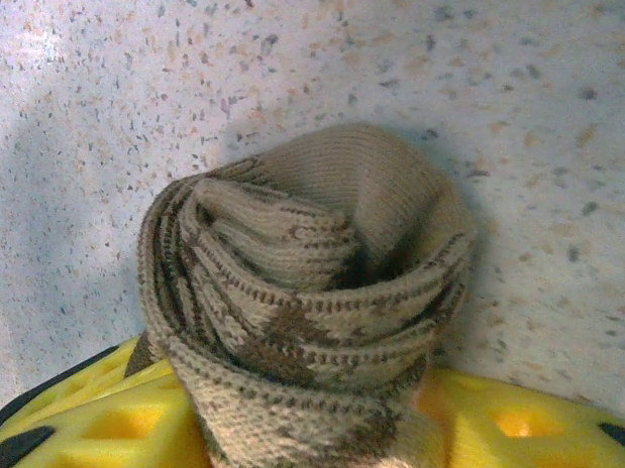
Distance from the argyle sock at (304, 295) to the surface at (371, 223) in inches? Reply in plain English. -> roughly 0.8 inches
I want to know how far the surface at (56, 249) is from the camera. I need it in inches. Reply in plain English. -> Maybe 7.2 inches.
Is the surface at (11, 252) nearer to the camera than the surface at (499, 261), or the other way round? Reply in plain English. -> The surface at (499, 261) is closest.
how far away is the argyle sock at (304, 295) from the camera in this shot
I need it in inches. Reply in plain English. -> It's about 2.6 inches away.
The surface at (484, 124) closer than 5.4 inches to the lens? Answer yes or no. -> yes
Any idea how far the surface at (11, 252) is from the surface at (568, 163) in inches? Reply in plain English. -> 10.0 inches
